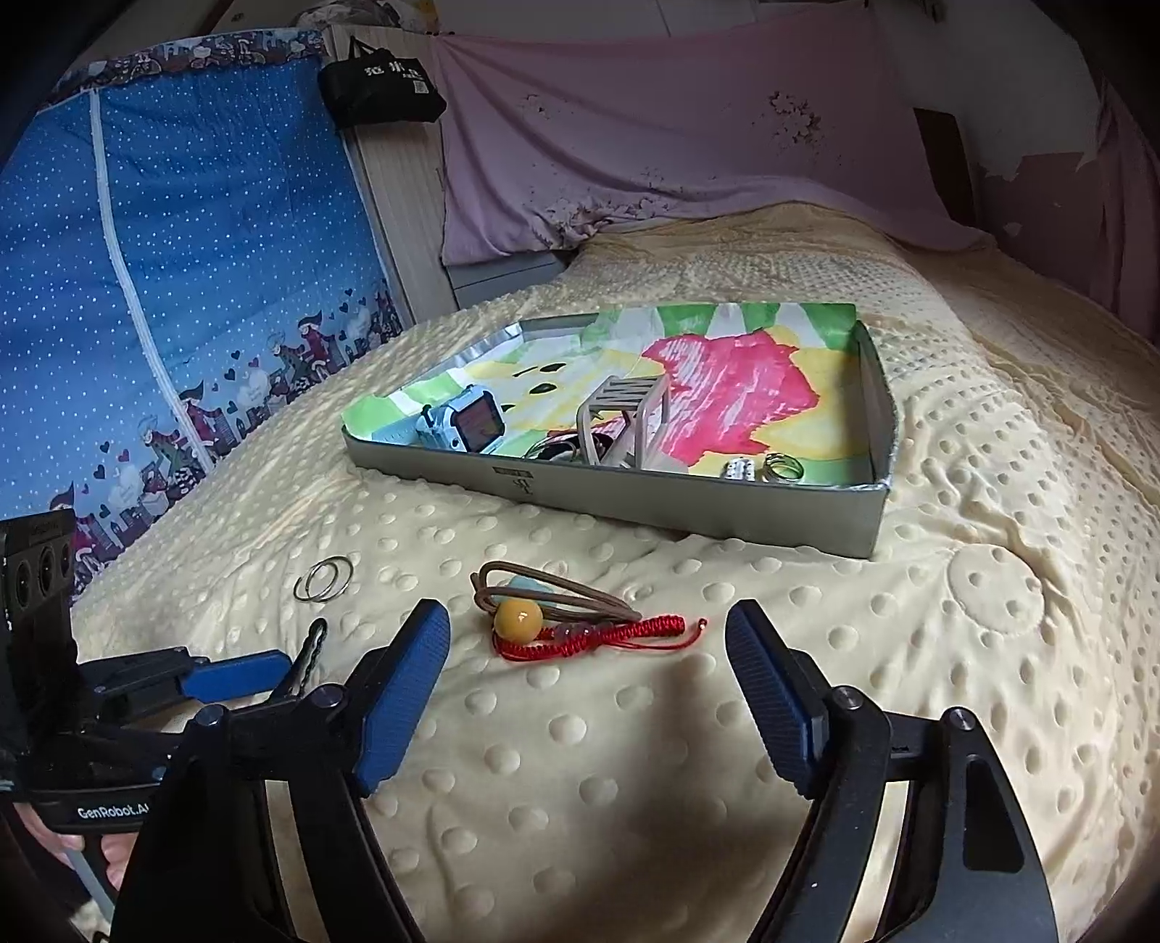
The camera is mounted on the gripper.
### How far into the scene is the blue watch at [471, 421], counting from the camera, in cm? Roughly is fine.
27 cm from the camera.

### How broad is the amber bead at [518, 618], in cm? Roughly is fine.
Close to 2 cm.

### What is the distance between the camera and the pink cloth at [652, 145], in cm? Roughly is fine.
Close to 115 cm.

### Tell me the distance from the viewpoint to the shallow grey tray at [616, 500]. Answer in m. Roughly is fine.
It's roughly 0.19 m from the lens.

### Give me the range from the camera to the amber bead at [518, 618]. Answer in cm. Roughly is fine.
Approximately 15 cm.

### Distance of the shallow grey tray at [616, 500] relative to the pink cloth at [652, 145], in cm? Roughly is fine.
The distance is about 152 cm.

